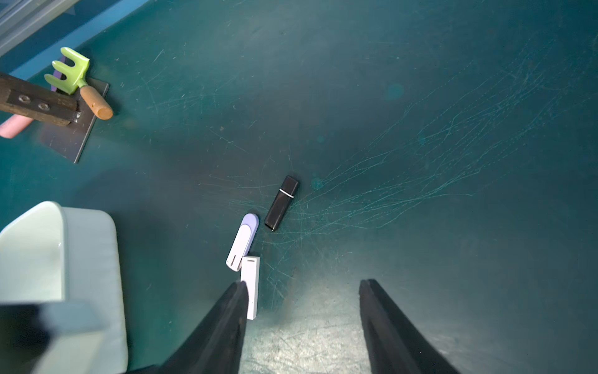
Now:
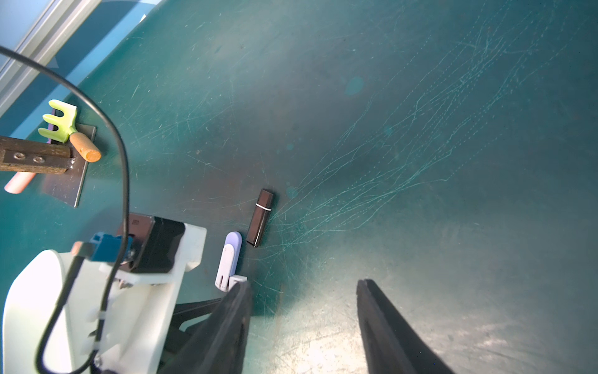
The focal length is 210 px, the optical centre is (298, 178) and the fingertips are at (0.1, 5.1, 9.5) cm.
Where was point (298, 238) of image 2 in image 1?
[317, 229]
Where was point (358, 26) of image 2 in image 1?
[404, 36]
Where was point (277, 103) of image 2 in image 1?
[311, 95]
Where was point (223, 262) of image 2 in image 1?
[237, 242]
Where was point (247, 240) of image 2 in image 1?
[265, 223]
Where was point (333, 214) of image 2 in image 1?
[356, 210]
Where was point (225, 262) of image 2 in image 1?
[240, 242]
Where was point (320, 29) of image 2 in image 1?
[366, 32]
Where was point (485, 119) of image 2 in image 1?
[516, 146]
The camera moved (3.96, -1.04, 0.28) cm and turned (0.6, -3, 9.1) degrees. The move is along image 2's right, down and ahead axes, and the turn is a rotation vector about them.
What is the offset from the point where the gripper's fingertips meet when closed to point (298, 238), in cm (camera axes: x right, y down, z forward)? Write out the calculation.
Match in image 1: (317, 229)
Lens distortion: small
With the camera's turn undone = (317, 229) rotated by (-0.6, 3, -9.1) degrees = (336, 227)
Shift in x = 336 - 298 = 38 px
Pixels from centre = 336 - 298 = 38 px
Depth = (focal length · move right - pixels from centre · move ahead) / shift = (210 · 3.96 - 38 · 0.28) / 38 = (831.6 - 10.64) / 38 = 820.96 / 38 = 21.6 cm
Right of the camera ≈ 0.0 cm
Down from the camera ≈ 5.8 cm
Offset = (right, down, depth) - fingertips = (0.0, 5.8, 21.6) - (0.1, 5.1, 9.5) = (-0.1, 0.7, 12.1) cm
Would closing now pinch that exact spot? no
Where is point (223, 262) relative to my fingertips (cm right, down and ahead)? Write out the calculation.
Match in image 1: (237, 242)
Lens distortion: small
With the camera's turn undone = (237, 242) rotated by (-0.6, 3, -9.1) degrees = (259, 252)
Shift in x = 259 - 223 = 36 px
Pixels from centre = 259 - 298 = -39 px
Depth = (focal length · move right - pixels from centre · move ahead) / shift = (210 · 3.96 - (-39) · 0.28) / 36 = (831.6 - (-10.92)) / 36 = 842.52 / 36 = 23.4 cm
Right of the camera ≈ -8.4 cm
Down from the camera ≈ 8.8 cm
Offset = (right, down, depth) - fingertips = (-8.4, 8.8, 23.4) - (0.1, 5.1, 9.5) = (-8.5, 3.7, 13.9) cm
Would closing now pinch that exact spot? no
